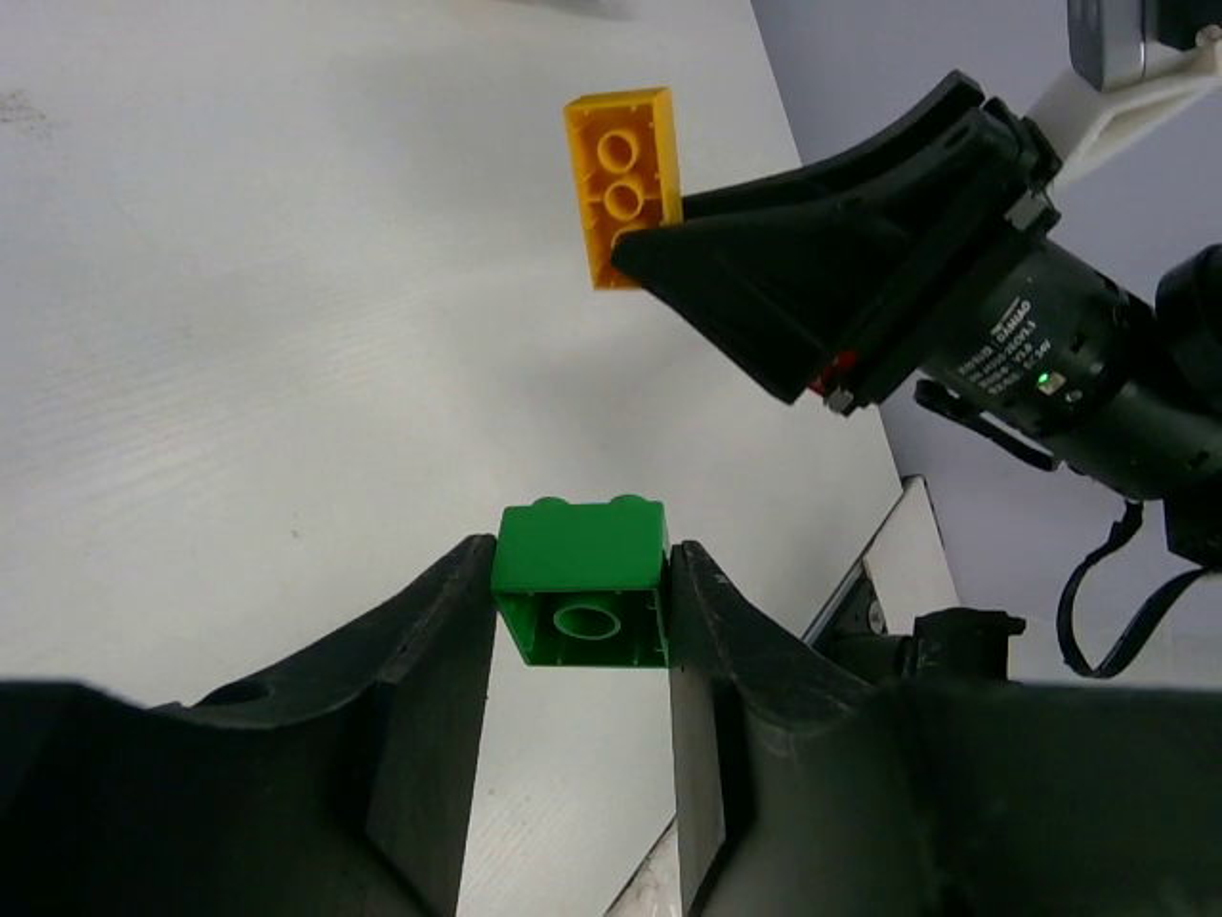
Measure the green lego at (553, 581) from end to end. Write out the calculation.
Actual span ~ 3.0 cm
Opposite edges: (493, 581), (663, 581)
Apparent span = 663 - 493 = 170 px
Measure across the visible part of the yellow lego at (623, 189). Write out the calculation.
Actual span ~ 3.4 cm
Opposite edges: (577, 194), (679, 184)
Apparent span = sqrt((679 - 577)**2 + (194 - 184)**2) = 102 px
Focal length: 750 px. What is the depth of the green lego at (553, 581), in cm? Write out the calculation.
Depth = focal length * actual span / apparent span = 750 * 3.0 / 170 = 13.2 cm
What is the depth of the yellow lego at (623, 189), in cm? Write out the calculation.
Depth = focal length * actual span / apparent span = 750 * 3.4 / 102 = 25.0 cm
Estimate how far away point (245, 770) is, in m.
0.05
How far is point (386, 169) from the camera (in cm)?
35.8
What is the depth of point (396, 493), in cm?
34.0
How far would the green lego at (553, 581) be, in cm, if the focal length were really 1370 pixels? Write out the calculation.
Depth = focal length * actual span / apparent span = 1370 * 3.0 / 170 = 24.2 cm
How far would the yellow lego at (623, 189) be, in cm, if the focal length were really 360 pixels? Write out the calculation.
Depth = focal length * actual span / apparent span = 360 * 3.4 / 102 = 12.0 cm
